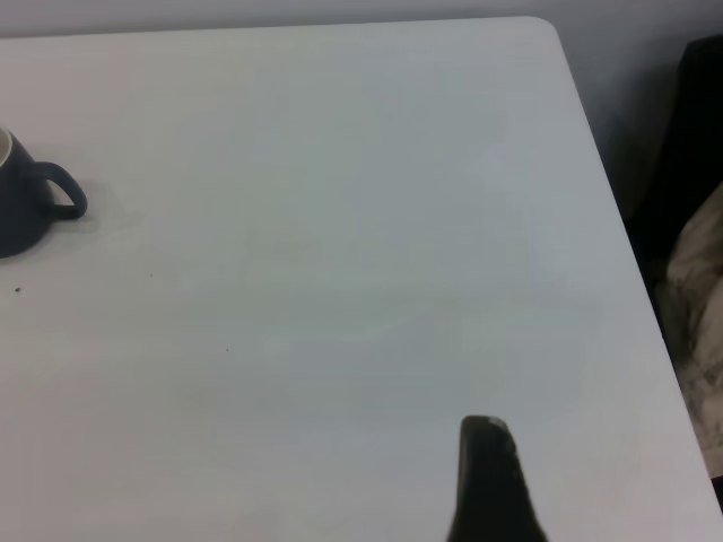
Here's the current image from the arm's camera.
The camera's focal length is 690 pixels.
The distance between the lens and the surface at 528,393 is 51.4 cm.
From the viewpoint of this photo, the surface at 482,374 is 52.3 cm away.
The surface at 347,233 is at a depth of 59.8 cm.
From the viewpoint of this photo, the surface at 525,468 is 48.3 cm away.
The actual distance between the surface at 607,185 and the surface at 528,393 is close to 22.3 cm.
